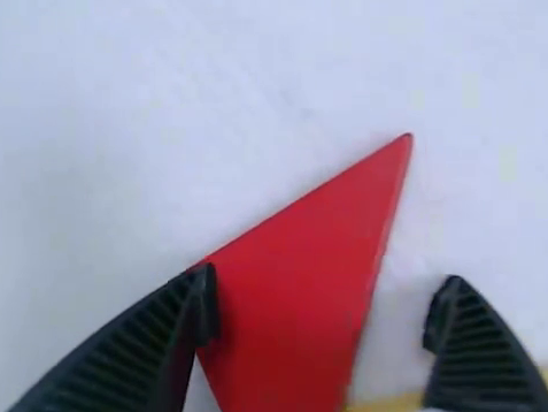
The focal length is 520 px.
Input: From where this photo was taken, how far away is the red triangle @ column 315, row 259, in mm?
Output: Looks like 122 millimeters.
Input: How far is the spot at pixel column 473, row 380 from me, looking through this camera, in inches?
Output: 3.5 inches.
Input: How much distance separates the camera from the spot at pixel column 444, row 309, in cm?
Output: The spot at pixel column 444, row 309 sits about 10.9 centimeters away.
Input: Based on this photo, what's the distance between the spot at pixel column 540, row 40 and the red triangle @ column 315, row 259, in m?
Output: About 0.068 meters apart.
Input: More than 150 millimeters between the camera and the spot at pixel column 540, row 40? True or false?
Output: false
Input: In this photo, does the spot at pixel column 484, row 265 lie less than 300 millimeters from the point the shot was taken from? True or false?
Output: true
